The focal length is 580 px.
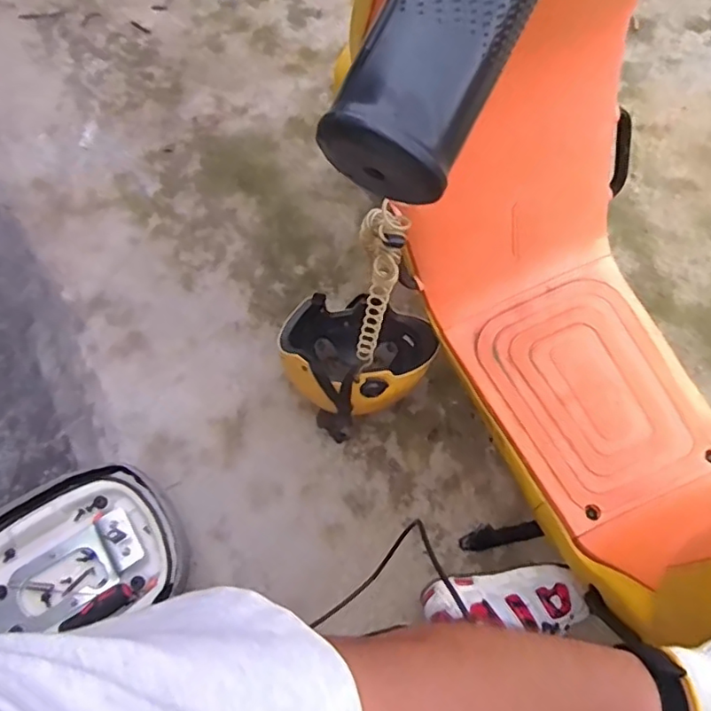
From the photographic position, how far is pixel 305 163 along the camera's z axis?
129.4 centimetres

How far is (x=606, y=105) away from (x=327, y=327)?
56.6cm

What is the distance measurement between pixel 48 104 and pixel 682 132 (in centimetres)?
144.9

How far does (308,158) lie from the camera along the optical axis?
50.92 inches

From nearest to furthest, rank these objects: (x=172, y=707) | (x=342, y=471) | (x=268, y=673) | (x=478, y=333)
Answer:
(x=172, y=707) < (x=268, y=673) < (x=478, y=333) < (x=342, y=471)

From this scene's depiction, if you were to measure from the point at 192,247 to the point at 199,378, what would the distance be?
28.7 centimetres

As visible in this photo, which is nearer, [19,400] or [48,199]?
[19,400]

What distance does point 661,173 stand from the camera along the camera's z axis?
4.190ft

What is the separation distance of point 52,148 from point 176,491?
82.6 centimetres

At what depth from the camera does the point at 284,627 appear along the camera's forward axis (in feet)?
0.97

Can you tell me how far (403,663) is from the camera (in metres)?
0.29

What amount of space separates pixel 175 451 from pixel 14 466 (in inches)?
10.96

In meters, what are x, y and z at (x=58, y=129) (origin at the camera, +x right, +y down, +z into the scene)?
(-0.660, -0.502, 1.290)

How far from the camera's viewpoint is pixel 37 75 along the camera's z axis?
134.8cm

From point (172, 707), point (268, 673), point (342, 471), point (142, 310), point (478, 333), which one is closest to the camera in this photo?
point (172, 707)

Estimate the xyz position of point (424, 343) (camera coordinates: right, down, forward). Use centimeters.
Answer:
(12.2, -2.1, 102.5)

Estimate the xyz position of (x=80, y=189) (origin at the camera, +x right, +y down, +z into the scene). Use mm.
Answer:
(-588, -355, 1238)

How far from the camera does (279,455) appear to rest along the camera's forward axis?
996 mm

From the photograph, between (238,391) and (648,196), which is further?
(648,196)

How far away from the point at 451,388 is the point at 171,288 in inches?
22.99

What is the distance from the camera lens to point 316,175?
129.8cm

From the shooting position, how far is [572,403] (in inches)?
30.84

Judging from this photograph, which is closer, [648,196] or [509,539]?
[509,539]
